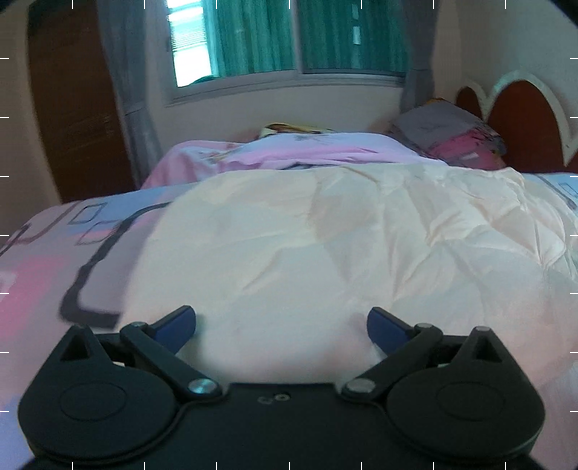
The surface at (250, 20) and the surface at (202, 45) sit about 1.1 ft from each other.
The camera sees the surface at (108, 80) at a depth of 4.0 ft.
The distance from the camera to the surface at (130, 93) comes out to 4.1 ft.
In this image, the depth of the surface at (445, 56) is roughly 4.3 ft.
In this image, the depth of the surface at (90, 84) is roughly 3.9 ft.
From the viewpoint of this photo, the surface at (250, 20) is 4.1 ft away.
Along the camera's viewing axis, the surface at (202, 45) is 4.4 ft out.
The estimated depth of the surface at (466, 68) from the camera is 4.2 ft.
